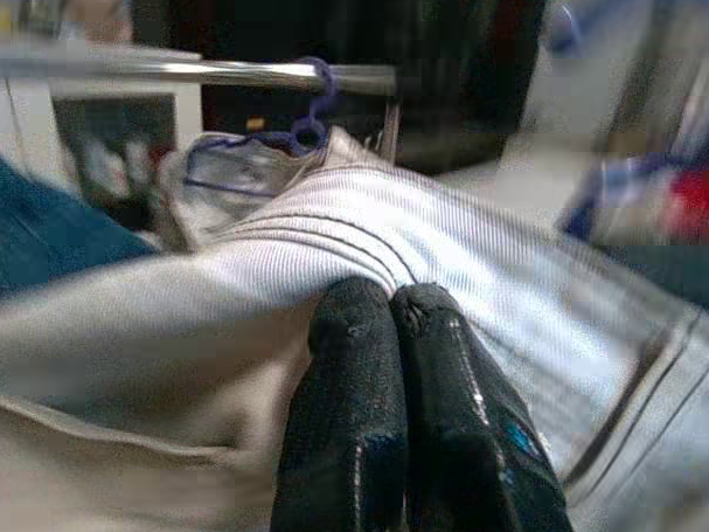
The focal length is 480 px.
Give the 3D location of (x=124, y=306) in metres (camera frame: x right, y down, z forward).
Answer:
(-0.044, 0.008, 0.090)

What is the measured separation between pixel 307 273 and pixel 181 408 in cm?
4.2

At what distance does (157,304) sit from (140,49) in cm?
97.0

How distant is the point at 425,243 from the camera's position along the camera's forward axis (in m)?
0.108

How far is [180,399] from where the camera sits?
10.1 cm

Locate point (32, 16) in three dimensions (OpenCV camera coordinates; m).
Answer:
(-0.623, -0.481, 0.898)

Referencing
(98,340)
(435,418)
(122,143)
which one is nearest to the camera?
(435,418)

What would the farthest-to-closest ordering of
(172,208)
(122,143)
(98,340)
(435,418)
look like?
(122,143), (172,208), (98,340), (435,418)

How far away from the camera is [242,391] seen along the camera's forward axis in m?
0.097

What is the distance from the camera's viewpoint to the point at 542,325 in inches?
4.29

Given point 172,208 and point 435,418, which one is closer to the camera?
point 435,418

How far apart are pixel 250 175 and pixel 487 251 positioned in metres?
0.481

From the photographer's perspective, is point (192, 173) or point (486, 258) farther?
point (192, 173)

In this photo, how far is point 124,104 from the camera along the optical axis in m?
0.864

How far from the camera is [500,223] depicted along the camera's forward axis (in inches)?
4.52

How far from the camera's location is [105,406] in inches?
3.91

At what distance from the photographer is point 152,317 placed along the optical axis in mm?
90

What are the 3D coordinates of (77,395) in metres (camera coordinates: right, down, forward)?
(-0.058, 0.027, 0.098)

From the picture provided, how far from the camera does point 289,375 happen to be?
0.093 m

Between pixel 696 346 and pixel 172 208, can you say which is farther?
pixel 172 208

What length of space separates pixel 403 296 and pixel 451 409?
0.024m

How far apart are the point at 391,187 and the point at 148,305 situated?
2.40 inches

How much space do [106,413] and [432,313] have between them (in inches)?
2.89
